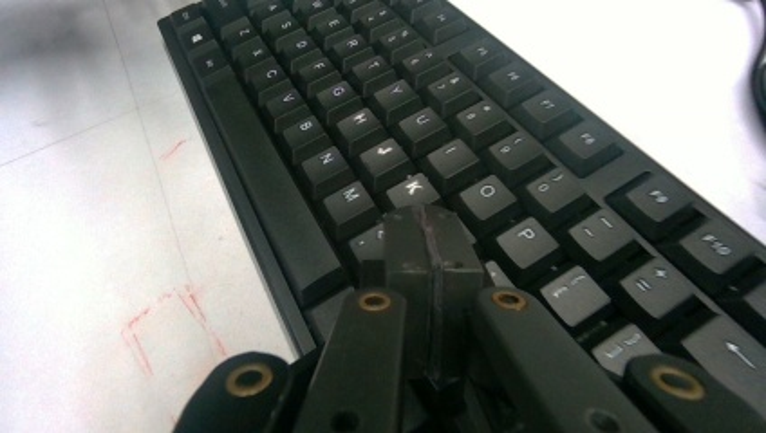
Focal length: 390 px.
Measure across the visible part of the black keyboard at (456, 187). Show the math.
Actual size ~ 17.6 cm
Edge pixels: (213, 155), (734, 224)
Size in the image = sqrt((734 - 213)**2 + (224 - 155)**2) = 526 px
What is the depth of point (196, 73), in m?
0.179
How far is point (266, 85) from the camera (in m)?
0.166
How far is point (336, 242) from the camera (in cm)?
12.8
